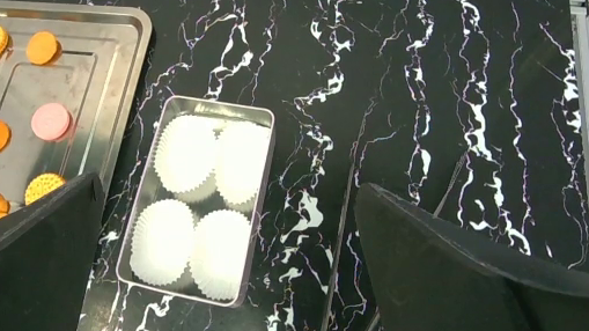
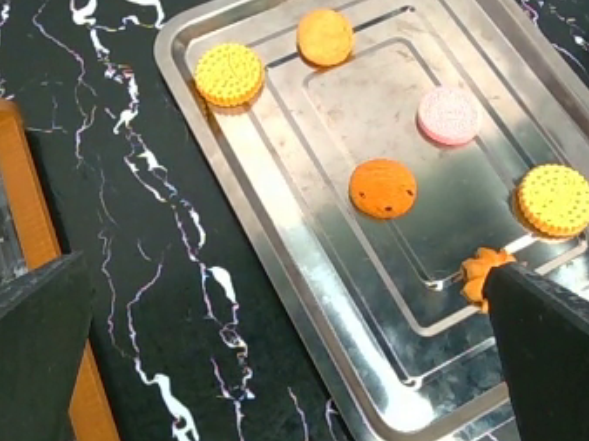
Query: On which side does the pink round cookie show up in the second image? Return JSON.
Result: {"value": "right"}
